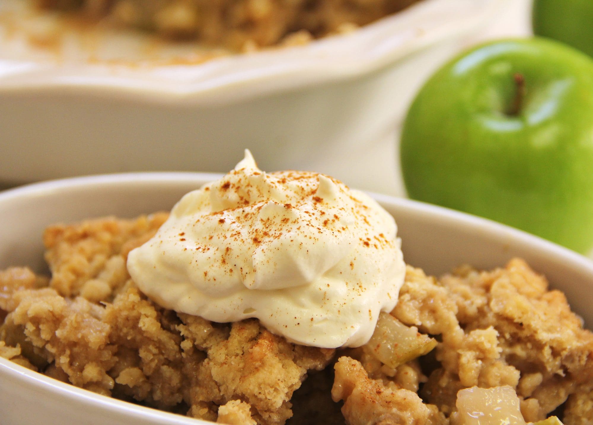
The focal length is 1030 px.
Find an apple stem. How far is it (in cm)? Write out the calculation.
Pixel: (517, 95)
Edge pixels: (513, 116), (520, 73)
Span in pixels = √((520 − 513)² + (116 − 73)²) = 44 px
True span ≈ 1.3 cm
Depth = focal length × true span ÷ span in pixels = 1030 × 1.3 ÷ 44 = 30.4 cm
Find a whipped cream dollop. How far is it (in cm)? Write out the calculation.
Pixel: (277, 255)
Edge pixels: (132, 250), (402, 267)
Span in pixels = √((402 − 132)² + (267 − 250)²) = 271 px
True span ≈ 5.6 cm
Depth = focal length × true span ÷ span in pixels = 1030 × 5.6 ÷ 271 = 21.3 cm
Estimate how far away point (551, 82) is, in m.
0.309
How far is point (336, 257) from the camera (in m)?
0.211
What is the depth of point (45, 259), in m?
0.247
